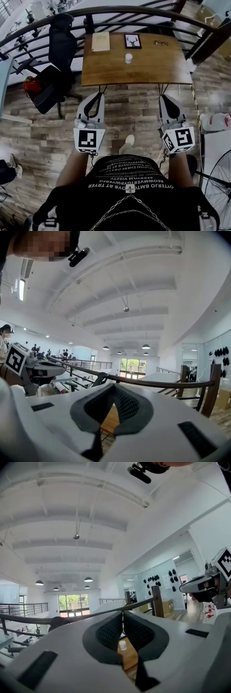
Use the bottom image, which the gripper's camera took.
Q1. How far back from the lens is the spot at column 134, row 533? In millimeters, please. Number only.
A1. 1989

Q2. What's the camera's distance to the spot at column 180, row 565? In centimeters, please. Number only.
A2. 473.4

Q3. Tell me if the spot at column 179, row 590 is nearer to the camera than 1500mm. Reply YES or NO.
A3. NO

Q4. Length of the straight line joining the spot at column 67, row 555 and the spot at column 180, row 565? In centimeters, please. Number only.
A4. 861.0

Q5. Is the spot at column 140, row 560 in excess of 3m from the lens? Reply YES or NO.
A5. NO

